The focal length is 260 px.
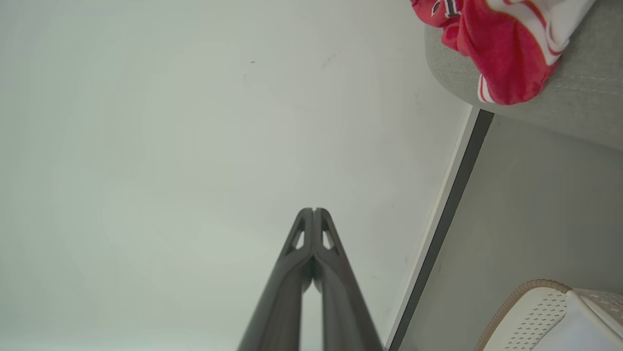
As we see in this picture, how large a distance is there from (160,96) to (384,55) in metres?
0.51

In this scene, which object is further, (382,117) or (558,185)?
(382,117)

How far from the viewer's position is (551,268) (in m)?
0.44

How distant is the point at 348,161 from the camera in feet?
2.15

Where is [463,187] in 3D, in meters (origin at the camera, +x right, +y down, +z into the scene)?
(0.421, 0.033, 0.690)

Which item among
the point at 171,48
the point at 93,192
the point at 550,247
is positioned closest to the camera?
the point at 550,247

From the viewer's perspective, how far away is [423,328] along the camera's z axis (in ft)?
2.69

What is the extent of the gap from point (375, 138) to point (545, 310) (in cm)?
46.2

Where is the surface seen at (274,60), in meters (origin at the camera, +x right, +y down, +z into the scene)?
(-0.081, -0.248, 0.568)

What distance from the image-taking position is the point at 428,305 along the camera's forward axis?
0.81 metres

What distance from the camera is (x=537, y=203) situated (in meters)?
0.49

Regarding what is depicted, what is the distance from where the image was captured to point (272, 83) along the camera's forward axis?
0.58 m

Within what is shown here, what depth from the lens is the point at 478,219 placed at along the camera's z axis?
0.65 m

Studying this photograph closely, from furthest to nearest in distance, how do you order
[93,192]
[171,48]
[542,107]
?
[93,192]
[171,48]
[542,107]

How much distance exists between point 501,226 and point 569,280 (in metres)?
0.18

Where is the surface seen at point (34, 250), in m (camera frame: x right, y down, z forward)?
(-0.837, 0.222, 0.707)

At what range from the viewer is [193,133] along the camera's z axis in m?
0.62

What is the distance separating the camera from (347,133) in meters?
0.63

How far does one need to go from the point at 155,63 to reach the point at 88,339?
1045 mm

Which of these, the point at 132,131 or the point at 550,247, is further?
the point at 132,131

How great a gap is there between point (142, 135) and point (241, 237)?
1.180ft

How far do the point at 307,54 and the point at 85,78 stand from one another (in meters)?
0.49
